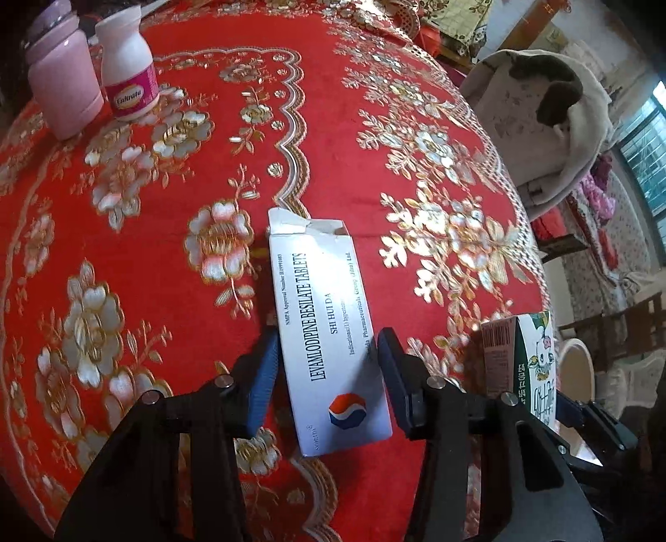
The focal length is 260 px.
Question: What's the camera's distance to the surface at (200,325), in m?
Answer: Close to 0.121 m.

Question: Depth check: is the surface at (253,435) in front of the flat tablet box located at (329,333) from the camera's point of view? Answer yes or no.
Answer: Yes.

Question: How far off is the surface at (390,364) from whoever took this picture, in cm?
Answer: About 9.6 cm from the camera.

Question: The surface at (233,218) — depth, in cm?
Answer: Close to 14.5 cm.

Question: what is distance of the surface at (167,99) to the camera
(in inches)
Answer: Around 6.6 in.

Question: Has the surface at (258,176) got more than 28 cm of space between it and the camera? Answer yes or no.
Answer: No.

